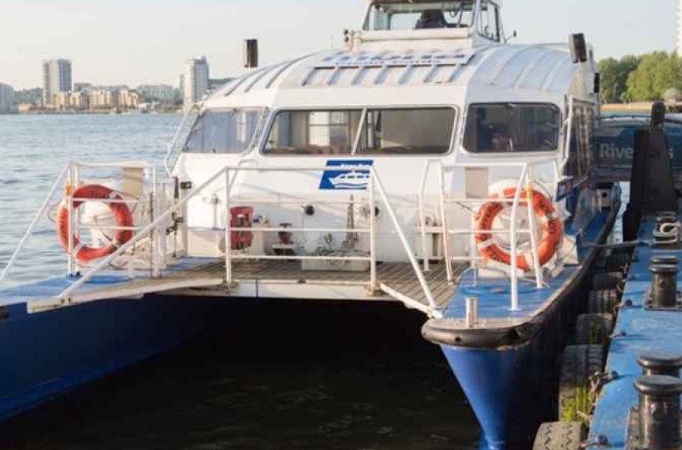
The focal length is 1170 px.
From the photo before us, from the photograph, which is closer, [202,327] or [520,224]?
[520,224]

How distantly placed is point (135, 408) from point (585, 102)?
20.9 ft

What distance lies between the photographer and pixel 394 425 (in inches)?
393

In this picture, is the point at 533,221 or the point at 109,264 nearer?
the point at 533,221

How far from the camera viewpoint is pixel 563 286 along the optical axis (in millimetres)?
8975

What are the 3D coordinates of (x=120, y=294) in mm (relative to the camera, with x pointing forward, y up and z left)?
(9214, -549, 1744)

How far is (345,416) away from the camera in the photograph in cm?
1025

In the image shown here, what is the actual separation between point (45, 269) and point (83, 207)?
897 cm

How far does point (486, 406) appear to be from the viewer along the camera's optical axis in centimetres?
786

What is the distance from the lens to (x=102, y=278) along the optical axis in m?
9.85

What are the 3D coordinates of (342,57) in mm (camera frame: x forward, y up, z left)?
(12161, 1746, -20)

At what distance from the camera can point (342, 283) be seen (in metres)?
9.39

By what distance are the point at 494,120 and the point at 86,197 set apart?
150 inches

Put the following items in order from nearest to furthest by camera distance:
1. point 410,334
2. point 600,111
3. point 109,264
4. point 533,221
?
point 533,221
point 109,264
point 410,334
point 600,111

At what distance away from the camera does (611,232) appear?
1493 cm

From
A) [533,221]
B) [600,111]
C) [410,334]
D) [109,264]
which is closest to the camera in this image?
[533,221]

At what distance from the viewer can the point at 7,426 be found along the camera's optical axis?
930 cm

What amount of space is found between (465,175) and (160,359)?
351cm

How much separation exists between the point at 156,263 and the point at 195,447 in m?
1.60

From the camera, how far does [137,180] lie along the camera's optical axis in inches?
413

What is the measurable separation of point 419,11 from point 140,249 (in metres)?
4.84

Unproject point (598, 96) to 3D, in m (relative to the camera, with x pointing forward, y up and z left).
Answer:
(16.13, 1.77, -3.55)
